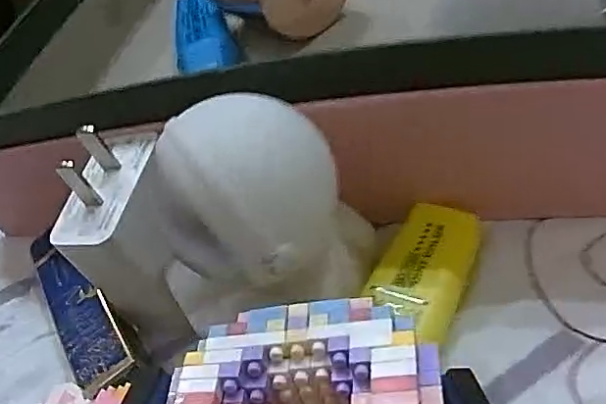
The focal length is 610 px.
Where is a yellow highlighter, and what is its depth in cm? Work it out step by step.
Position in the image: (427, 262)
Endpoints: (382, 251), (468, 287)
Span in pixels = √((468 − 382)² + (287 − 251)²) = 93 px
Physical span ≈ 2.4 cm
Depth = focal length × physical span ÷ span in pixels = 610 × 2.4 ÷ 93 = 15.7 cm
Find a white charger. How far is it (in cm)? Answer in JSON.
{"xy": [108, 218], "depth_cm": 14.8}
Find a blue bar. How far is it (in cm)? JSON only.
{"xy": [201, 31], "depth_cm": 25.0}
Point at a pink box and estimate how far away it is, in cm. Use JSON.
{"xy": [559, 149], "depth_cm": 13.6}
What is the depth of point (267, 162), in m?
0.12
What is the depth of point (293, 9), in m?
0.23
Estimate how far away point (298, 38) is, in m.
0.25
